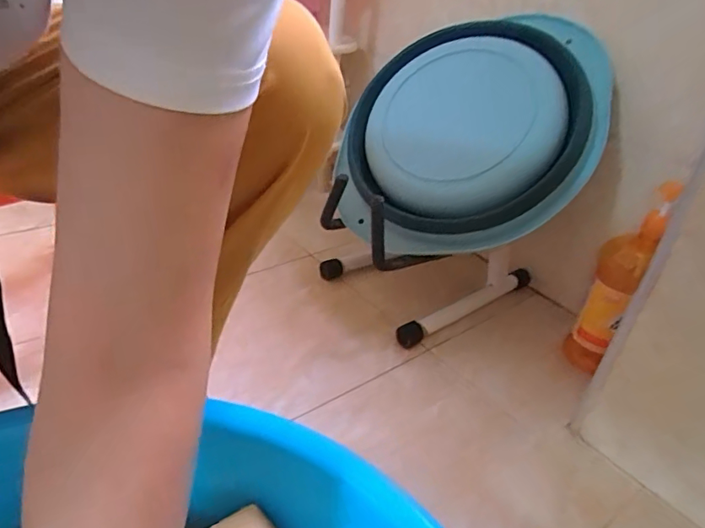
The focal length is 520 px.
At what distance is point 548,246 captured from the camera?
864 millimetres

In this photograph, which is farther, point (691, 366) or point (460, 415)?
point (460, 415)

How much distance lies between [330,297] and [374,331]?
0.337 feet

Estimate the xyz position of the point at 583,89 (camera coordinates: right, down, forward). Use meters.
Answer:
(0.295, -0.223, 0.661)

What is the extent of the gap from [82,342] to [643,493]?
23.60 inches

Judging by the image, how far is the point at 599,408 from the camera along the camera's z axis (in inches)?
24.77

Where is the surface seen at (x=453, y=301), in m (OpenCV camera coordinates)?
(0.165, 0.062, 0.843)

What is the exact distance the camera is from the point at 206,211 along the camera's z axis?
23.2 cm

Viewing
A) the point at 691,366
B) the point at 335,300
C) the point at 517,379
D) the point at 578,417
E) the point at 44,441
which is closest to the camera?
the point at 44,441

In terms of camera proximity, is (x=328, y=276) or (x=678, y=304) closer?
(x=678, y=304)

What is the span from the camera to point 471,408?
2.169 ft

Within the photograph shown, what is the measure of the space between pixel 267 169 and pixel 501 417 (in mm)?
485

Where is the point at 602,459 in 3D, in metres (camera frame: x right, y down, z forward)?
(0.295, 0.231, 0.605)

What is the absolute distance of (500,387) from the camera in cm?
70.0

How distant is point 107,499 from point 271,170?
194mm

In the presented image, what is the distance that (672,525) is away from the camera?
21.18 inches

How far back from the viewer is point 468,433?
2.065ft

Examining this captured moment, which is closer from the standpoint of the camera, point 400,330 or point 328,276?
point 400,330

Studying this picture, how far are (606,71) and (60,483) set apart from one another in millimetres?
716

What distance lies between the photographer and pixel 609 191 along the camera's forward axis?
744 millimetres

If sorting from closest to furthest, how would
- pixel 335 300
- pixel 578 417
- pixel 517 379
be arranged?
pixel 578 417
pixel 517 379
pixel 335 300

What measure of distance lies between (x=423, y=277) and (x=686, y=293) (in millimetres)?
406

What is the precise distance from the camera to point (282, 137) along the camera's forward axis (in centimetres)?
31.1
